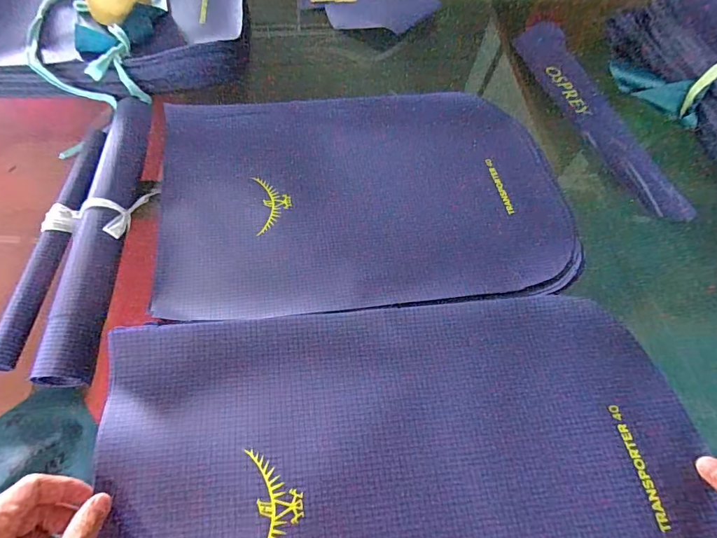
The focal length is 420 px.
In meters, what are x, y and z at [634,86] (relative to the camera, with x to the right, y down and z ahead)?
(0.464, -0.309, 0.728)

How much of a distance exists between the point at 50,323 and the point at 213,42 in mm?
482

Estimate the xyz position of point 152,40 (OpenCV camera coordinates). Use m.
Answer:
(-0.319, -0.351, 0.623)

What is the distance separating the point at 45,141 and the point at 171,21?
0.952ft

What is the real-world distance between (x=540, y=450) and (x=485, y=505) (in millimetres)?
75

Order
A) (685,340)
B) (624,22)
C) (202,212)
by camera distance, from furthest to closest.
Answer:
1. (624,22)
2. (685,340)
3. (202,212)

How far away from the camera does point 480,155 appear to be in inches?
23.77

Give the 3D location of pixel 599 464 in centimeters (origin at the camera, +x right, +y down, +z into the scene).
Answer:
(21.5, 17.5, 38.5)

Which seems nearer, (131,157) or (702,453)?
(702,453)

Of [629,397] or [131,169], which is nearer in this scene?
[629,397]

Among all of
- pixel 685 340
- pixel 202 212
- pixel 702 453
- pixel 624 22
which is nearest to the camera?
pixel 702 453

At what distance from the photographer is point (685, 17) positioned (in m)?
0.716

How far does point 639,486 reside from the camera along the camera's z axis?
36.7cm

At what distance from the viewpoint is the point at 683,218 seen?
1.975ft

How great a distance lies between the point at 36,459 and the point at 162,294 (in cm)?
18.6

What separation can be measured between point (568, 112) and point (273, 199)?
20.77 inches

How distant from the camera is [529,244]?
0.537 meters

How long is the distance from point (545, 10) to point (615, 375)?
73.5cm

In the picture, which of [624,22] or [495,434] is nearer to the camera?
[495,434]

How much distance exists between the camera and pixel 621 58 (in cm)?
74.6

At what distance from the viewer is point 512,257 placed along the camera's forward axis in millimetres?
525

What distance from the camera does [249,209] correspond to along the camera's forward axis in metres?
0.523

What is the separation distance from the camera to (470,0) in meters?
0.830
